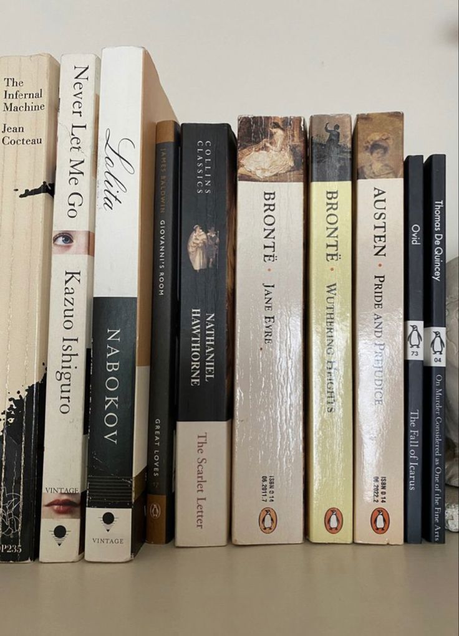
How long does the white book spine at <70, 313> measure from end to end?

approx. 0.201 m

How long is the black book spine at <162, 337> physically?

approx. 0.177 m

Can you tell how far the pale yellow book spine at <332, 331> is from the camera?

approx. 0.364 m

Depth reading at the white book spine at <70, 313>?

approx. 0.347 m

Any idea how wide the white book spine at <70, 313> is?

approx. 0.015 m

